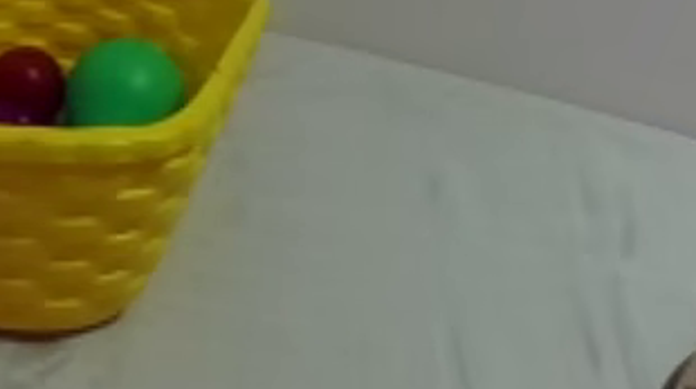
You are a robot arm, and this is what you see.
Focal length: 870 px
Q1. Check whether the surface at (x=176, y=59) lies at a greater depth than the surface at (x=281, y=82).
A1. no

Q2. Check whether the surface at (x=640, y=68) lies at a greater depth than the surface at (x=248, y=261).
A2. yes

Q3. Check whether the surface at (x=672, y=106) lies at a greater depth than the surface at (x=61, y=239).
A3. yes

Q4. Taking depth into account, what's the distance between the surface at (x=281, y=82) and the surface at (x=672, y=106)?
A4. roughly 31.3 cm

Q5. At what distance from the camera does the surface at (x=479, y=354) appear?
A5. roughly 41.2 cm

